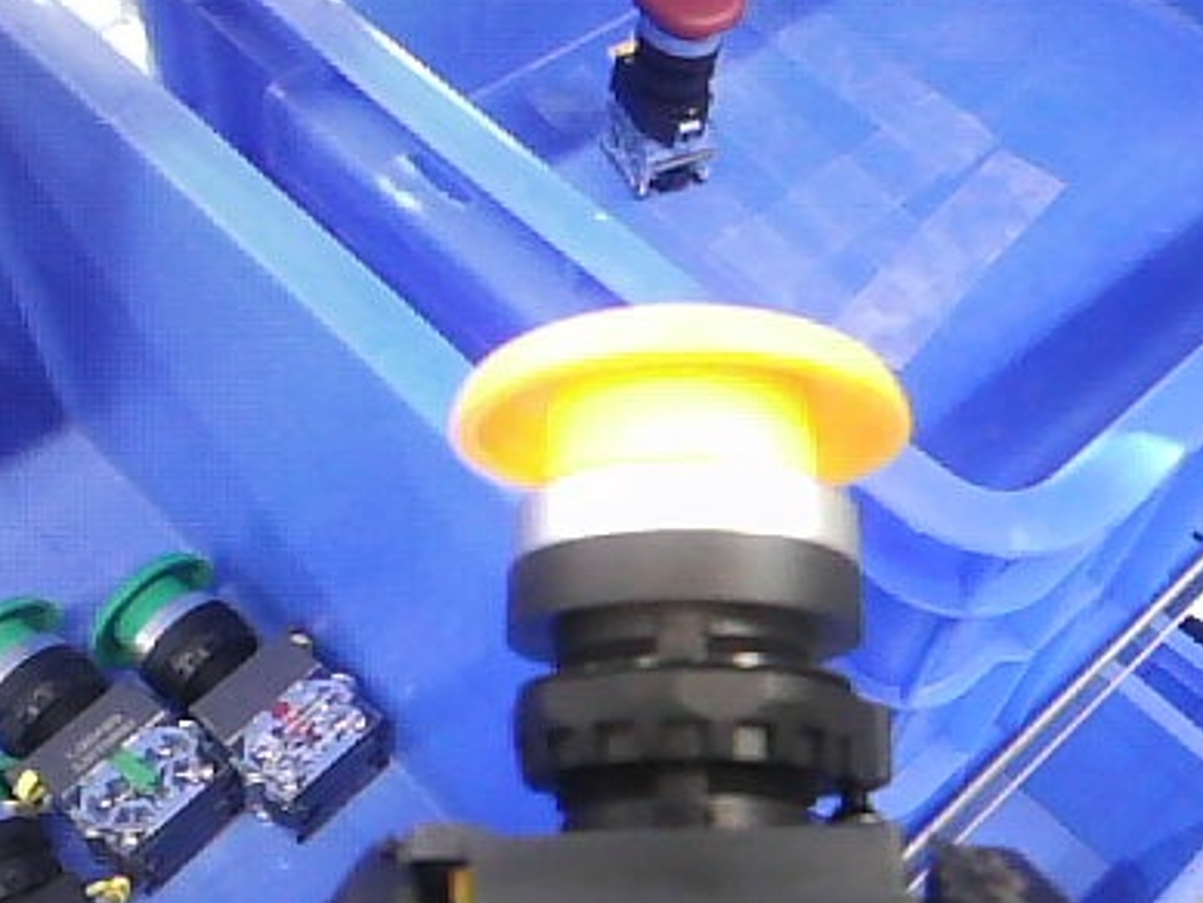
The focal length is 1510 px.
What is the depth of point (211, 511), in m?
0.411
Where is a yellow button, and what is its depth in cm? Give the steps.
Pixel: (660, 381)
Edge pixels: (462, 394), (901, 394)
Size in pixels = 901 - 462 = 439 px
Actual size ≈ 3.4 cm
Depth = focal length × actual size / size in pixels = 1510 × 3.4 / 439 = 11.7 cm
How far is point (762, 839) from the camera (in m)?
0.102
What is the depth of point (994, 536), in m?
0.283
